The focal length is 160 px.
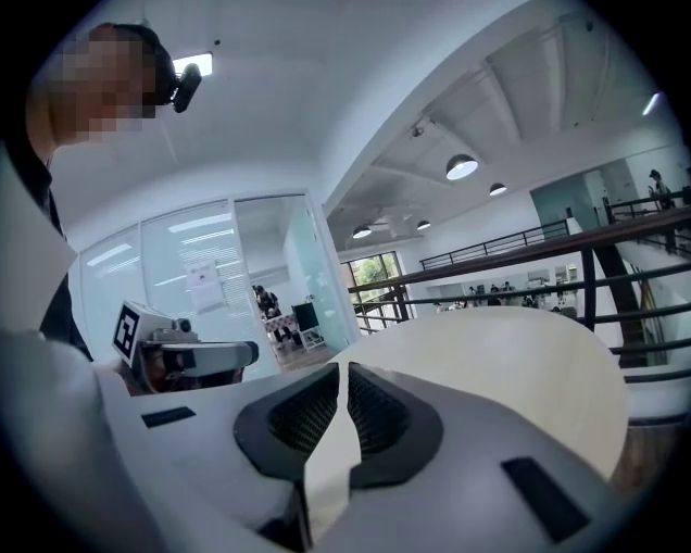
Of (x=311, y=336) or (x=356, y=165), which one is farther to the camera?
(x=311, y=336)

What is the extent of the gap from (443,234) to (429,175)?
3108mm

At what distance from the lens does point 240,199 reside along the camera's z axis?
5.199 ft

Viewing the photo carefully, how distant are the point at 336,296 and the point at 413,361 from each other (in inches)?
59.19

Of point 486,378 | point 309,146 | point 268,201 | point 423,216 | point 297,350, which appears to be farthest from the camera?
point 423,216

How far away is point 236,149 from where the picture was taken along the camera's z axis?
5.271 ft

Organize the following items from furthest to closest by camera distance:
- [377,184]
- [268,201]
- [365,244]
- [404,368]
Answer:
1. [365,244]
2. [377,184]
3. [268,201]
4. [404,368]

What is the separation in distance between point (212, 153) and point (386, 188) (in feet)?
14.869

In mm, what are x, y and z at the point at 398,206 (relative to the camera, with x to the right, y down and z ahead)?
(1980, -2621, 5769)

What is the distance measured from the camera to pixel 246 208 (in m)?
1.733

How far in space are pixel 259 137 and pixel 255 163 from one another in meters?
0.509

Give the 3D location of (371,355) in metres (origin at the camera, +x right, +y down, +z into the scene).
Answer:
(0.117, 0.363, 0.703)

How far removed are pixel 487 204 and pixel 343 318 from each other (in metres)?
6.743

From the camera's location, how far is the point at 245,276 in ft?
5.086

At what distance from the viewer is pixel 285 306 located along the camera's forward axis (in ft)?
12.225

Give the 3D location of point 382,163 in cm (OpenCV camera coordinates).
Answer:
(93.1, -281.8, 358.3)

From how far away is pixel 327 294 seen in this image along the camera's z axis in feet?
7.183

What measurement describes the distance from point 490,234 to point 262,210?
7.232 m

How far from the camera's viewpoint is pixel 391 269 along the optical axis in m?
7.352

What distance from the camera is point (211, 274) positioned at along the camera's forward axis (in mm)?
1385

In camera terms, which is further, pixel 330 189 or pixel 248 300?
pixel 330 189

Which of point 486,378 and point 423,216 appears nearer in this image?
point 486,378

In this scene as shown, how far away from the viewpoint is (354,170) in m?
1.533
